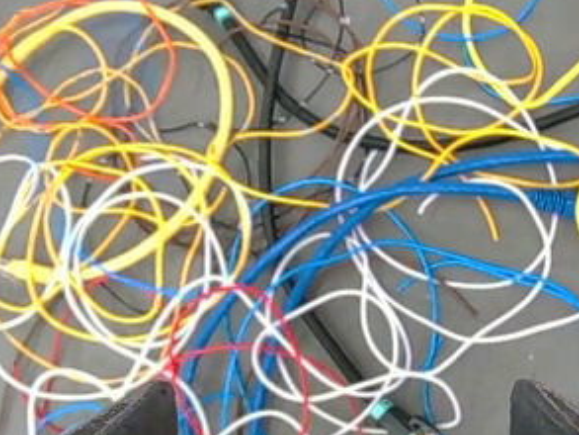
- distance camera to the spot at pixel column 127, row 107 (millimetres): 446
- depth gap the spot at pixel column 42, row 38 vs the spot at pixel column 85, row 368 (millimetres): 63
- range to the spot at pixel column 89, row 119 (millimetres): 450
- the spot at pixel column 42, row 38 ↔ the spot at pixel column 127, row 107 distance (millimetres): 68
